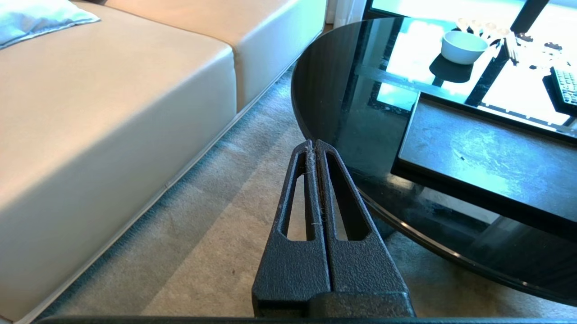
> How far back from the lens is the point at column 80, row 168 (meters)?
The depth is 0.535 m.
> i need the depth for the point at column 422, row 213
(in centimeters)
It's roughly 45.8 cm from the lens.
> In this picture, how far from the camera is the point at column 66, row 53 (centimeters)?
Maybe 71.9 cm.
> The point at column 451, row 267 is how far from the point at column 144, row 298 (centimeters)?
The distance is about 85.7 cm.
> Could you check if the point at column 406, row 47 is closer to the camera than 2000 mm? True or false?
true
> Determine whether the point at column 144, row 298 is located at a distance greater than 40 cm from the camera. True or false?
true
